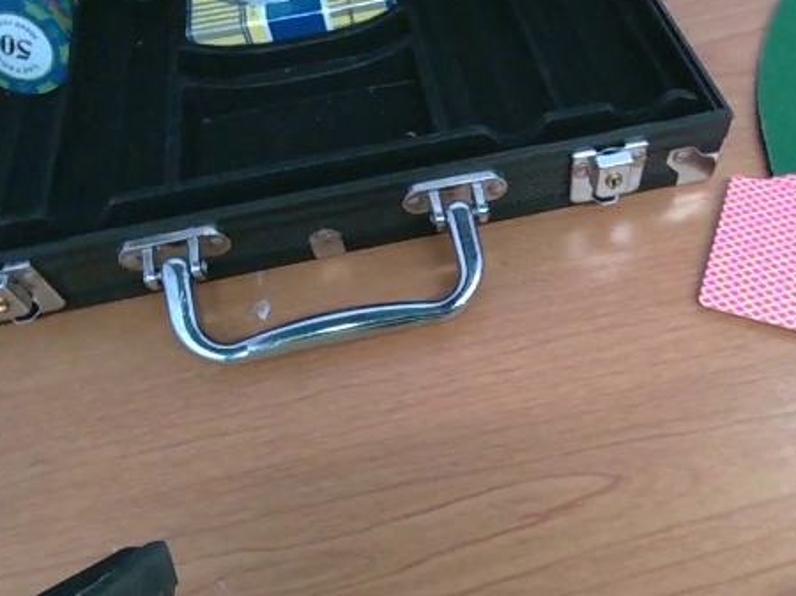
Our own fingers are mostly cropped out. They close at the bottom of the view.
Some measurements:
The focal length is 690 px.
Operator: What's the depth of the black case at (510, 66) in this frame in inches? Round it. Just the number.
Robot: 11
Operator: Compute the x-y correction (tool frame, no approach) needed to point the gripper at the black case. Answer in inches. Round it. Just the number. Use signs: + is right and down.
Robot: (0, -2)
